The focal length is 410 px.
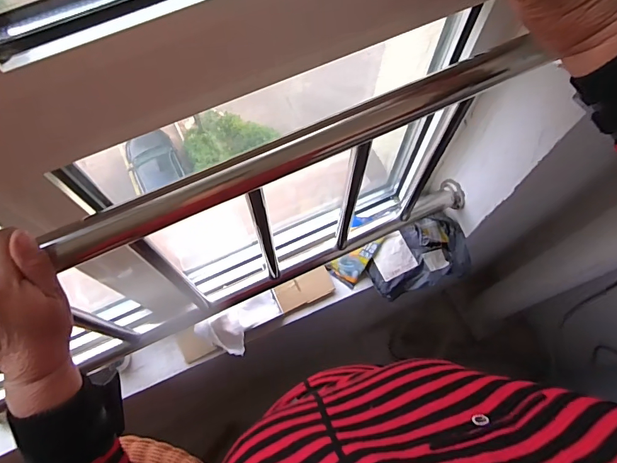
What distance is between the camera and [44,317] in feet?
1.079

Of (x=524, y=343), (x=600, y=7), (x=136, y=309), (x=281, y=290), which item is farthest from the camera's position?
(x=524, y=343)

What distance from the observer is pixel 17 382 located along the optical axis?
331mm

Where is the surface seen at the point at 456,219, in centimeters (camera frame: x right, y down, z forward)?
(29.8, -2.4, 83.0)

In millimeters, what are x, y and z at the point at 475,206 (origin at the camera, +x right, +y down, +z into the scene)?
(303, -46, 752)

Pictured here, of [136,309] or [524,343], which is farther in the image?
[524,343]

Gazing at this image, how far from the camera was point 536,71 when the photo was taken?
0.515 meters

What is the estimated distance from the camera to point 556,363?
144.4 cm

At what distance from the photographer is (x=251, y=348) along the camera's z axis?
5.065 ft

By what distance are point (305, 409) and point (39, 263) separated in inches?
10.25

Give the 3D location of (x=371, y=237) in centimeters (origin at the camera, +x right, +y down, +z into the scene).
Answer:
(12.1, 1.2, 79.0)

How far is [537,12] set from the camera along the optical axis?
322mm

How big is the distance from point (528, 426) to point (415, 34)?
721 millimetres

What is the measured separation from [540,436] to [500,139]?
0.465 metres

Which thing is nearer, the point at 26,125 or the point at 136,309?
the point at 26,125

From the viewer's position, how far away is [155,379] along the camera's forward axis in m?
0.812

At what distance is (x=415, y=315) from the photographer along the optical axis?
143.5cm

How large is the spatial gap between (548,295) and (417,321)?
1.426ft

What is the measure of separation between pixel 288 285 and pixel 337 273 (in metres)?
0.108

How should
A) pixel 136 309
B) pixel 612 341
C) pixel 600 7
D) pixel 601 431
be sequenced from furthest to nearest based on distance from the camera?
pixel 612 341
pixel 136 309
pixel 600 7
pixel 601 431

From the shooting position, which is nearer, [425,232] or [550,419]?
[550,419]

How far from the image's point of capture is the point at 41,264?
1.082 feet

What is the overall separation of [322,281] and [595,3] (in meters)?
0.657
